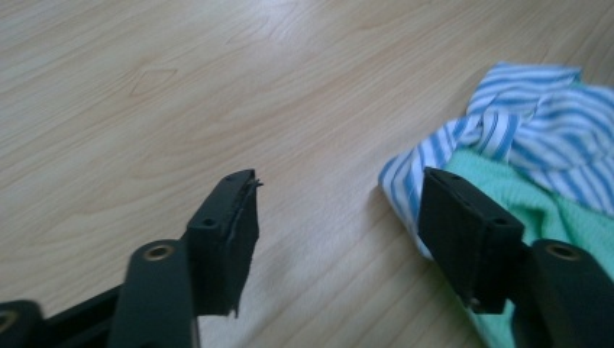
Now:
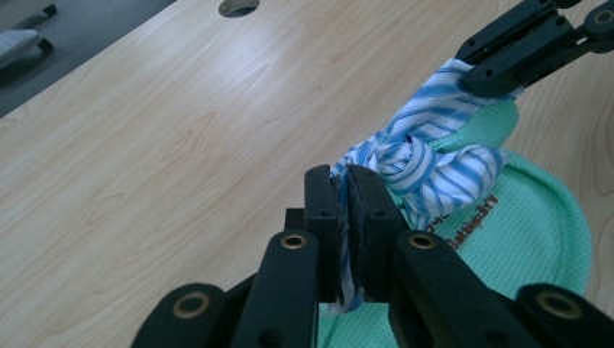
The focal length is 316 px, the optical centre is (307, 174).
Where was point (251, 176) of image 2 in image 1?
[340, 82]
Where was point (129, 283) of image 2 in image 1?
[179, 174]
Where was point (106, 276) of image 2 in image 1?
[150, 160]
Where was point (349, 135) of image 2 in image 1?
[464, 62]
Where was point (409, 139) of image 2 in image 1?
moved
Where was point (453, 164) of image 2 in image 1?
moved
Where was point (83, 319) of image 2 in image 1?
[118, 204]
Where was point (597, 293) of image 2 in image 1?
out of view
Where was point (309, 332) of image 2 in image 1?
on the gripper
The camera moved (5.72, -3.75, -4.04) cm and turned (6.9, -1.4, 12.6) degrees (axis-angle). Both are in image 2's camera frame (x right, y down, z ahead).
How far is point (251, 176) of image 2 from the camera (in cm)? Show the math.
Same point in image 1: (340, 82)
Lens distortion: small
With the camera's turn undone = (340, 82) rotated by (-6.9, 1.4, -12.6) degrees = (330, 116)
Parallax in x = 330 - 251 = 79 px
Pixels from centre = 330 - 307 = 23 px
Depth = (focal length * move right - pixels from centre * move ahead) / parallax = (316 * 5.72 - 23 * (-4.04)) / 79 = (1807.52 - (-92.92)) / 79 = 1900.44 / 79 = 24.1 cm
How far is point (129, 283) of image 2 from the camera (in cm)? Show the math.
Same point in image 1: (179, 174)
Lens distortion: small
With the camera's turn undone = (179, 174) rotated by (-6.9, 1.4, -12.6) degrees = (194, 239)
Parallax in x = 194 - 129 = 65 px
Pixels from centre = 194 - 307 = -113 px
Depth = (focal length * move right - pixels from centre * move ahead) / parallax = (316 * 5.72 - (-113) * (-4.04)) / 65 = (1807.52 - 456.52) / 65 = 1351 / 65 = 20.8 cm
